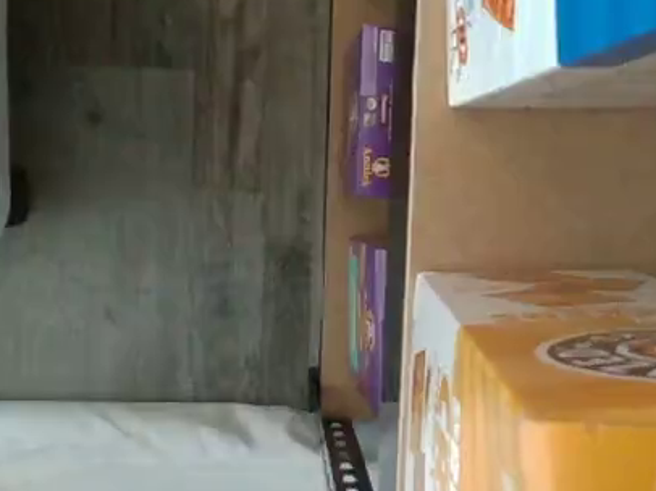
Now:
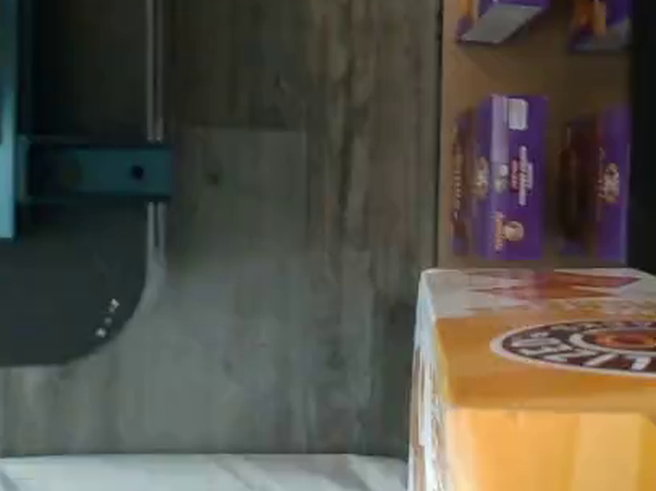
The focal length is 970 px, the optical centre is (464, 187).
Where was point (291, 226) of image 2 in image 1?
[177, 169]
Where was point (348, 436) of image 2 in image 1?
[236, 385]
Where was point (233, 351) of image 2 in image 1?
[115, 296]
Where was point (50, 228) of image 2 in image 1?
out of view
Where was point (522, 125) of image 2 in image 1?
[390, 56]
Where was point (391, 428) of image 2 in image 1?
[282, 377]
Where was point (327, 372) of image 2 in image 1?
[214, 319]
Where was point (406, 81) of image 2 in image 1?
[300, 20]
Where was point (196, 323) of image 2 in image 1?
[75, 268]
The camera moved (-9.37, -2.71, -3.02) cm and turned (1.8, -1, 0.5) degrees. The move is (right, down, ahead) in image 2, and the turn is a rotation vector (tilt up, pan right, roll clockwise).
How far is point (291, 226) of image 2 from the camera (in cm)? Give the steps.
In image 1: (177, 169)
Lens distortion: small
Without the rotation = (177, 169) rotated by (-1.8, 1, -0.5) degrees = (195, 202)
Shift in x = 195 - 291 = -96 px
Pixels from centre = 195 - 464 = -269 px
Depth = (focal length * move right - pixels from centre * move ahead) / shift = (970 * (-9.37) - (-269) * (-3.02)) / (-96) = (-9088.9 - 812.38) / (-96) = -9901.28 / (-96) = 103.1 cm
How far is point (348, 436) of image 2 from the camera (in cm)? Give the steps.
In image 1: (236, 385)
Lens distortion: small
Without the rotation = (236, 385) rotated by (-1.8, 1, -0.5) degrees = (254, 418)
Shift in x = 254 - 348 = -94 px
Pixels from centre = 254 - 464 = -210 px
Depth = (focal length * move right - pixels from centre * move ahead) / shift = (970 * (-9.37) - (-210) * (-3.02)) / (-94) = (-9088.9 - 634.2) / (-94) = -9723.1 / (-94) = 103.4 cm
